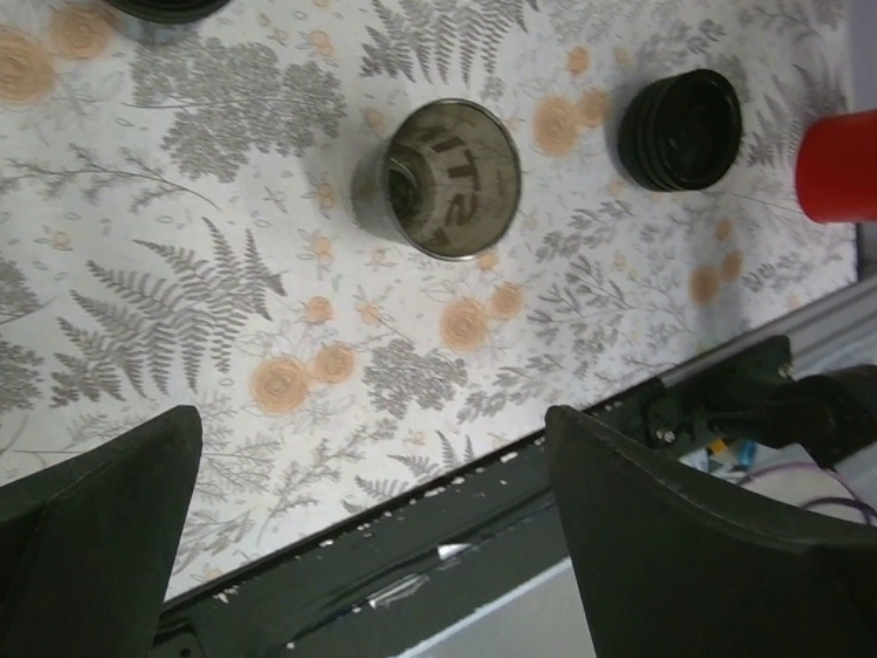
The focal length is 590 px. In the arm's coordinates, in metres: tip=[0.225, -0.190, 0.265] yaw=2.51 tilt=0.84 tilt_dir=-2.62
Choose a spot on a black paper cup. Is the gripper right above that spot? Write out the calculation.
Black paper cup: pixel (681, 129)
Where the gripper would land: (217, 318)
Gap right in the image: about 0.354 m
Gap up in the image: about 0.140 m
Image right, in the arm's axes = (cos(yaw), sin(yaw)) = (cos(2.51), sin(2.51)) = (-0.807, 0.590)
Image up, in the arm's axes = (-sin(yaw), cos(yaw)) = (-0.590, -0.807)
Move = gap right * image right + gap up * image up = 0.354 * (-0.807, 0.590) + 0.140 * (-0.590, -0.807) = (-0.368, 0.096) m
Goal = tip + move = (0.225, -0.190) + (-0.368, 0.096) = (-0.143, -0.094) m
Length of the move = sqrt((-0.368)^2 + 0.096^2) = 0.380 m
Lined up (within 0.02 m)? 0.380 >= 0.02, so no
